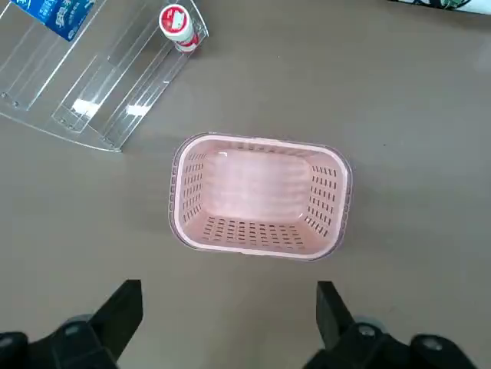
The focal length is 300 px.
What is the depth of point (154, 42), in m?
0.618
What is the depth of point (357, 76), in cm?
64.4
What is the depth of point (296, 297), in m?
0.706
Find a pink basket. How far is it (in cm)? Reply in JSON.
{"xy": [253, 196], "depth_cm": 66.7}
